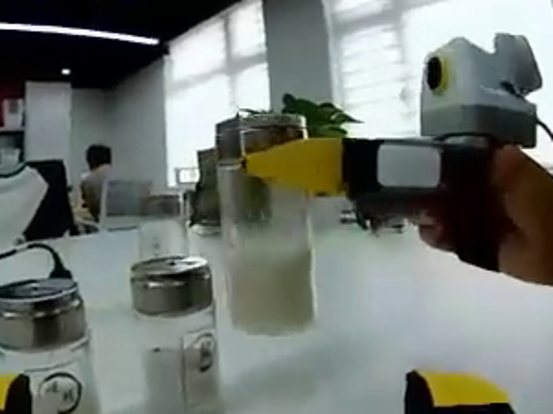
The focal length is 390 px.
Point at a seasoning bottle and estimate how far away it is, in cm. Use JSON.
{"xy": [169, 286], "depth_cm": 18.8}
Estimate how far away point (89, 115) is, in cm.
503.7
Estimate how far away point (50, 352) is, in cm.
15.0
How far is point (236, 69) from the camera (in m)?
3.476
